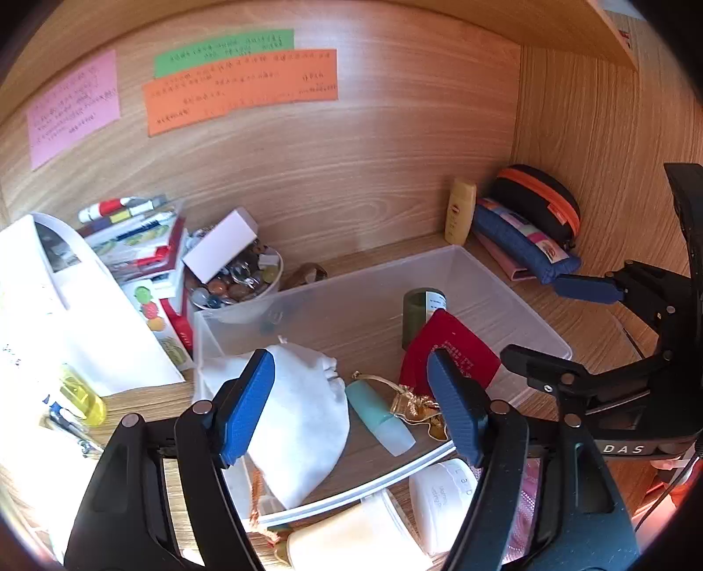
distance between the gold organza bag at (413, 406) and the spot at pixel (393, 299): 11.1 centimetres.
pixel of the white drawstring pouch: (303, 422)
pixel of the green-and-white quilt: Not visible.
